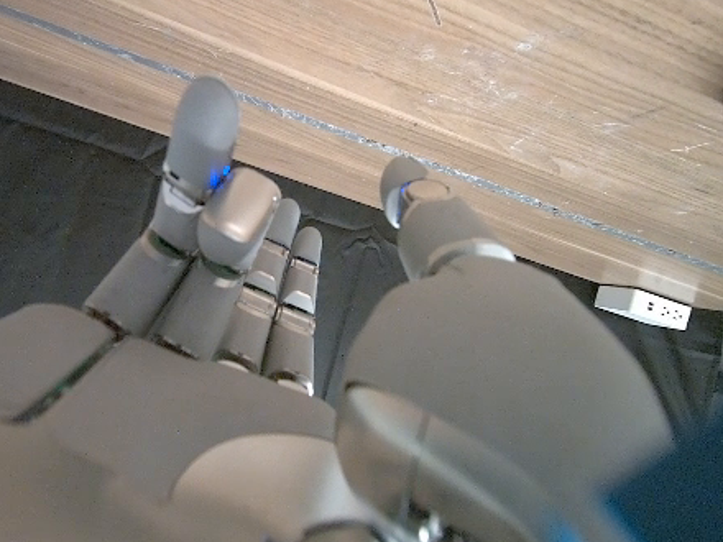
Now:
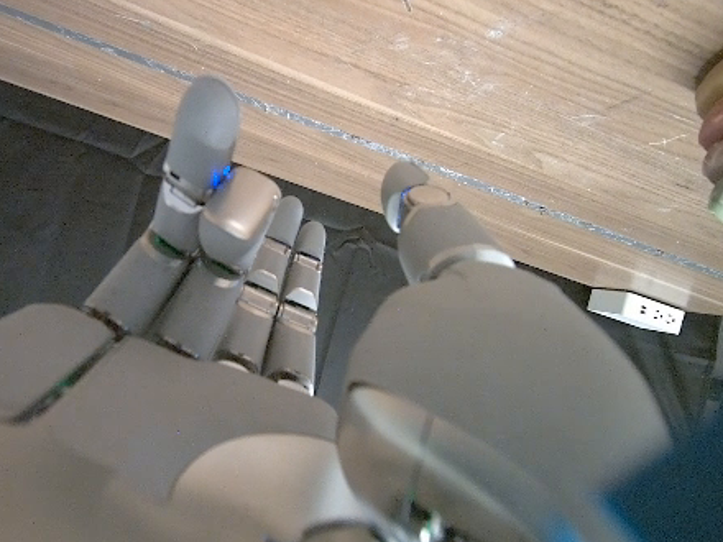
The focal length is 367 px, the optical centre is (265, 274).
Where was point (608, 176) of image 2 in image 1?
[626, 180]
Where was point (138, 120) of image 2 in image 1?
[149, 122]
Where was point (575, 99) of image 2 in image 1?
[600, 108]
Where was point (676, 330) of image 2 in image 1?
[682, 326]
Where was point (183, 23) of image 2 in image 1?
[204, 32]
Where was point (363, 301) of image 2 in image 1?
[373, 300]
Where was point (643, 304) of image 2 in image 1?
[650, 301]
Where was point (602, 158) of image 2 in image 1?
[621, 163]
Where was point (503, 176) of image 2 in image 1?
[519, 179]
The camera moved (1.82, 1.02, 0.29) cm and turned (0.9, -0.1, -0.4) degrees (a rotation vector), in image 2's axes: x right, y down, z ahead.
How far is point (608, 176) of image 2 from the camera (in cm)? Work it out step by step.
Match in image 1: (626, 180)
Lens distortion: small, but non-square pixels can throw off triangulation
Depth: about 31.9 cm
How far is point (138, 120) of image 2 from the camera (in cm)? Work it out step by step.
Match in image 1: (149, 122)
Lens distortion: small, but non-square pixels can throw off triangulation
Depth: about 55.8 cm
